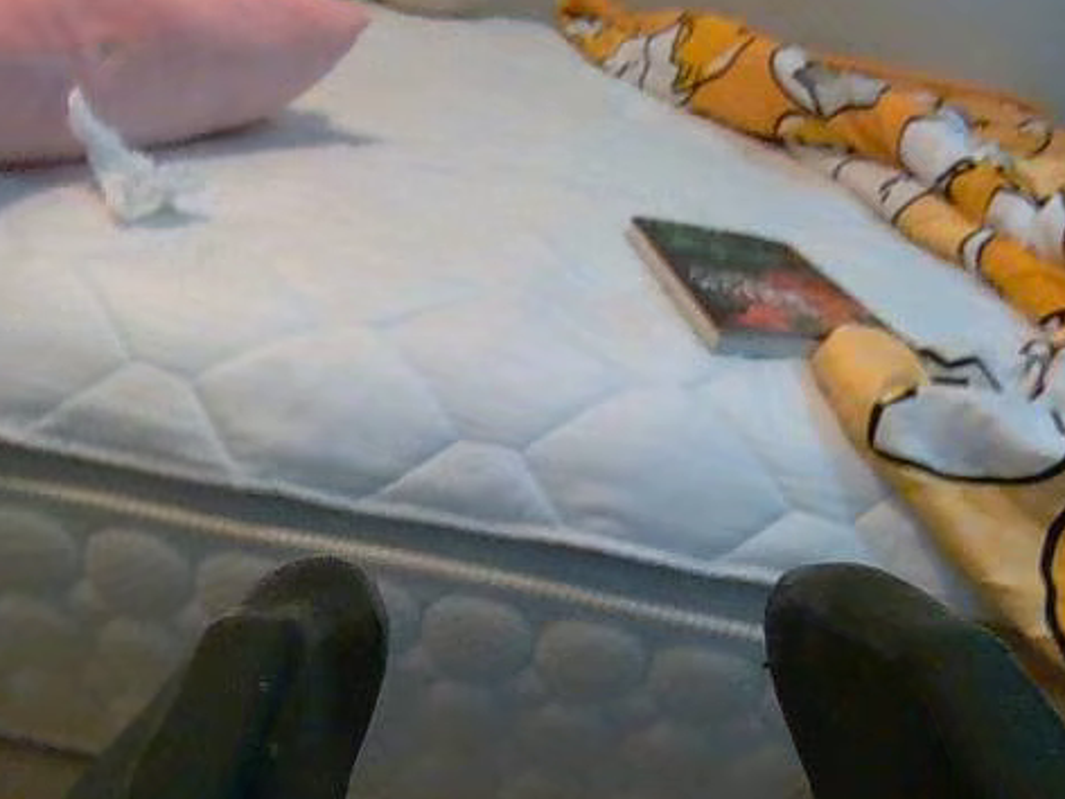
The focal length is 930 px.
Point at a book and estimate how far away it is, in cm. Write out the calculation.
Location: (752, 296)
Edges: (660, 280), (874, 316)
Size in the image = √((874 - 660)² + (316 - 280)²) = 217 px
True size ≈ 14.7 cm
Depth = focal length × true size / size in the image = 930 × 14.7 / 217 = 63.0 cm
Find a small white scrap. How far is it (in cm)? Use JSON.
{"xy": [141, 186], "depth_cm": 61.8}
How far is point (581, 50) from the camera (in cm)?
134.1
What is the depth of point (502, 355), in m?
0.55
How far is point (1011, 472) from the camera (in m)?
0.48
